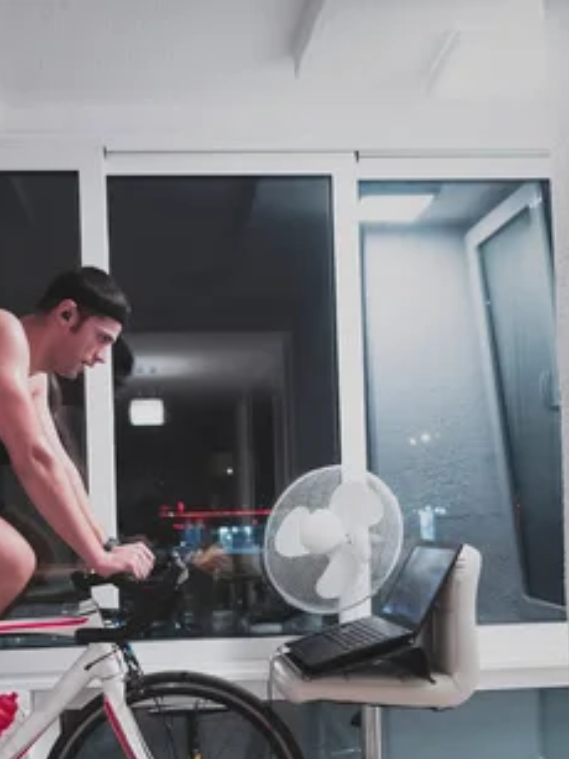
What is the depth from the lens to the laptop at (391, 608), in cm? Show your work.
Edge pixels: (300, 671), (464, 545)
Physical span across the view ≈ 44.8 cm
Apparent span = √((464 - 300)² + (671 - 545)²) = 207 px
Focal length ≈ 920 px
Depth = focal length · physical span / apparent span = 920 · 44.8 / 207 = 199.1 cm
